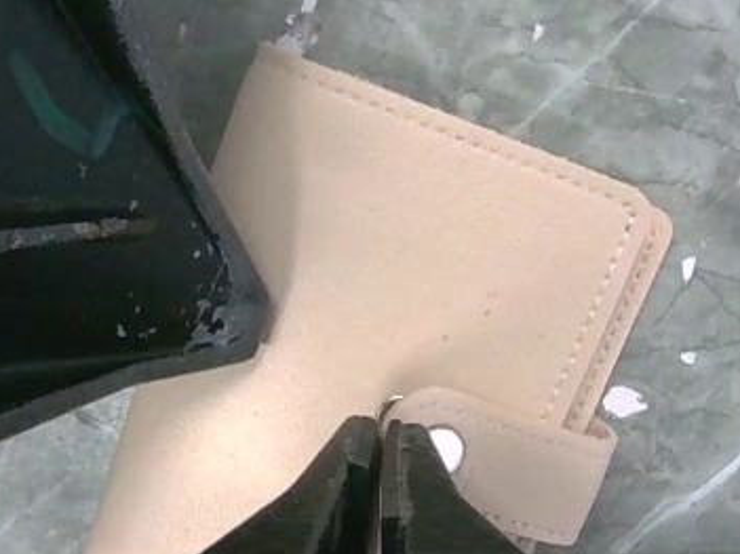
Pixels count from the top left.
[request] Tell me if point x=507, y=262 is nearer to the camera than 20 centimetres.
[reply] yes
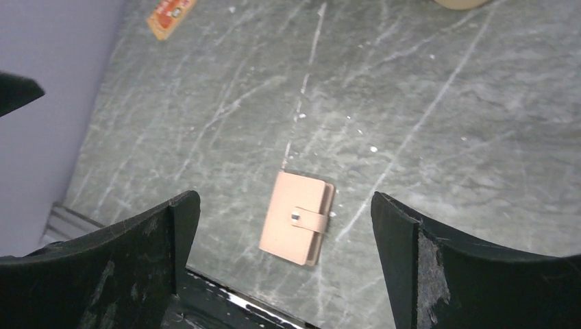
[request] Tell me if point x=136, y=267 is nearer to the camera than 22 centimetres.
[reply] yes
